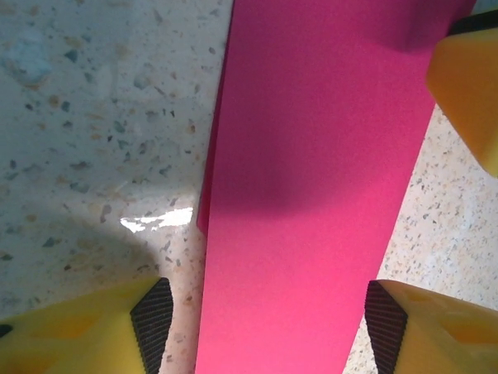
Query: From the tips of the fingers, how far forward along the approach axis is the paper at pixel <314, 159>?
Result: 3.2 centimeters
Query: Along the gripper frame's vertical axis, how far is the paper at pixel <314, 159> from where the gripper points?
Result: Up 2.8 centimeters
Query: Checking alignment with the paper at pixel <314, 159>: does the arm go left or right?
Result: Right
